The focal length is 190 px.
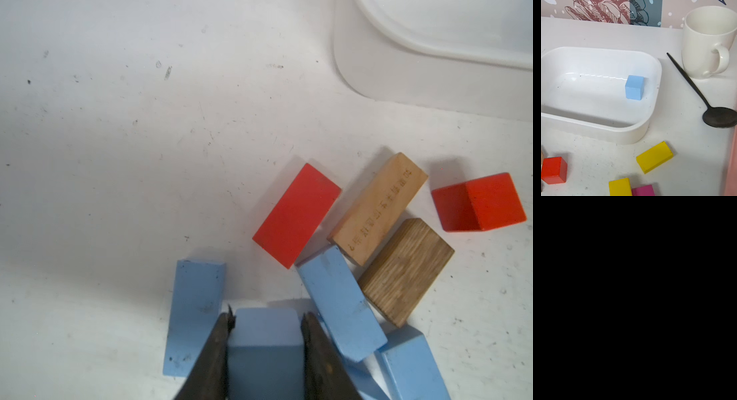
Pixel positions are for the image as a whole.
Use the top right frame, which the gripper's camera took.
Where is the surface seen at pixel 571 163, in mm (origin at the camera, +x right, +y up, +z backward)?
(-112, -101, -294)

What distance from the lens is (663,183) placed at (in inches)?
10.86

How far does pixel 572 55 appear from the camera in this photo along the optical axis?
394 mm

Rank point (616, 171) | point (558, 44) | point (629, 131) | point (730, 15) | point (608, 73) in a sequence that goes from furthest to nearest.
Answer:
1. point (558, 44)
2. point (608, 73)
3. point (730, 15)
4. point (616, 171)
5. point (629, 131)

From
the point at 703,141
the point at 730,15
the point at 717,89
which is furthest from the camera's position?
the point at 717,89

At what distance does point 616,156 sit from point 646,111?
9.6 centimetres

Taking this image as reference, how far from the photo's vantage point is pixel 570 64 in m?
0.41

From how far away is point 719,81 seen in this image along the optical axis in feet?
1.28

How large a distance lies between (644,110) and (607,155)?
0.338ft

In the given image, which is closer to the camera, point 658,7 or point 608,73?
point 608,73

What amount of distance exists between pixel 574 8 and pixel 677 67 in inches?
15.06

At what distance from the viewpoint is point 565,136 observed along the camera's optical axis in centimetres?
32.5

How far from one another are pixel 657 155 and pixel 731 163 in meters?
0.10

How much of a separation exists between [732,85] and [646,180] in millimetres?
231

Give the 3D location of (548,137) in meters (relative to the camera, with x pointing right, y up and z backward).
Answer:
(-0.166, -0.068, -0.324)

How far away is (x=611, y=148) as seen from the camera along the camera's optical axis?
1.019 ft

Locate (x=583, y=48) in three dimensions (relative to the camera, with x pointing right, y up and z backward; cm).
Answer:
(-11.6, 9.5, -37.9)

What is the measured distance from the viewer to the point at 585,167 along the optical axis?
29.0 centimetres

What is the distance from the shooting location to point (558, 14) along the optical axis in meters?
0.61

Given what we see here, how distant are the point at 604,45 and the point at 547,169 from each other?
32.1cm

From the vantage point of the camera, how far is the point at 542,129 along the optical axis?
0.34m

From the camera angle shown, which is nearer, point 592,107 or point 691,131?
point 691,131

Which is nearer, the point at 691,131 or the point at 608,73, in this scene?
the point at 691,131
